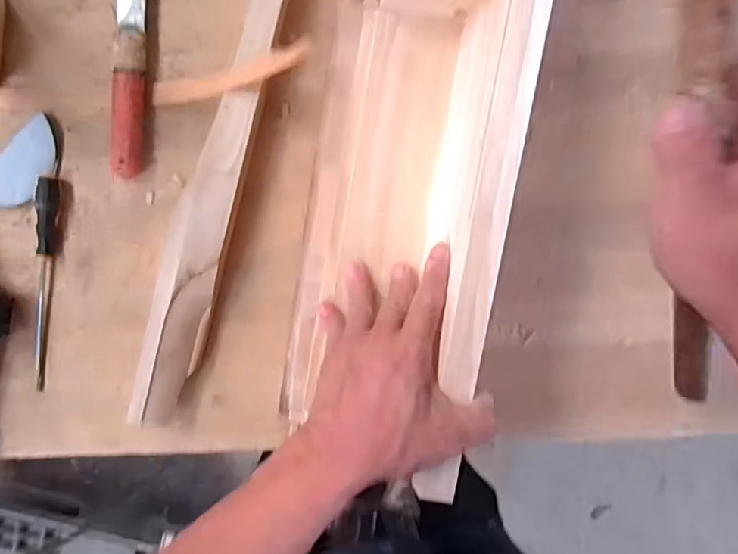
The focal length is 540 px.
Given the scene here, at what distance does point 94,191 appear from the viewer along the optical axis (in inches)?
20.70

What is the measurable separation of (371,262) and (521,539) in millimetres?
1197

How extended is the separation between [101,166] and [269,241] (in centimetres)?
19.3

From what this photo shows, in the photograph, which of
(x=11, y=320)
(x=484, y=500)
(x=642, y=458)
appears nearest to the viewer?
(x=11, y=320)

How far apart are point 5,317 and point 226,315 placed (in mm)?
230

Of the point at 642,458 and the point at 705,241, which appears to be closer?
the point at 705,241

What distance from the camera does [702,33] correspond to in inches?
10.68

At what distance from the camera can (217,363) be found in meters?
0.554

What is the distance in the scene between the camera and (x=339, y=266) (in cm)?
45.9

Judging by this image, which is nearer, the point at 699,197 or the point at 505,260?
the point at 699,197

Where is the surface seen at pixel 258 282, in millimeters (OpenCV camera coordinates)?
(-119, 6, 551)

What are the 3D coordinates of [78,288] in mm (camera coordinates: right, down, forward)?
(-315, 12, 534)

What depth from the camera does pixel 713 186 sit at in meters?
0.294

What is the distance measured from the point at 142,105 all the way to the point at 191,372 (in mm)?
278

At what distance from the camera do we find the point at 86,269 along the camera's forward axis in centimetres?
53.4

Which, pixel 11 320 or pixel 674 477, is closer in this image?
pixel 11 320

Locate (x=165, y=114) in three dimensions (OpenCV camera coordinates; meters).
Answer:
(-0.209, -0.165, 0.525)

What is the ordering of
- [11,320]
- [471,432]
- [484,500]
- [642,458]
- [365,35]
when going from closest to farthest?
[471,432]
[365,35]
[11,320]
[484,500]
[642,458]

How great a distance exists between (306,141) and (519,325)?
0.279 metres

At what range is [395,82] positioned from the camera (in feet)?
1.492

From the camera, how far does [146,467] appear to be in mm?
1203

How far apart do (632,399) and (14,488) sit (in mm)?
1314

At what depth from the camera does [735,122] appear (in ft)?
0.958
